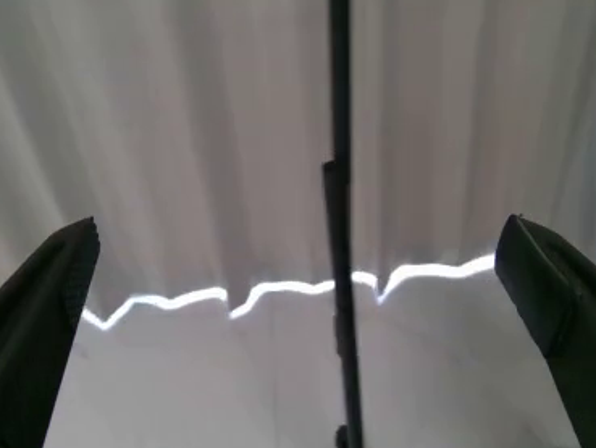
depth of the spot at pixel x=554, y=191 approximately 140.1 centimetres
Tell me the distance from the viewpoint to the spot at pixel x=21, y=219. approximately 131.9 centimetres
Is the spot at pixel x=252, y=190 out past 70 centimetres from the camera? yep
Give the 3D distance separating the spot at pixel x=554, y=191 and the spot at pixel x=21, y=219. approximately 138.0 centimetres
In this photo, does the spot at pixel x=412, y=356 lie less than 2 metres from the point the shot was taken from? yep
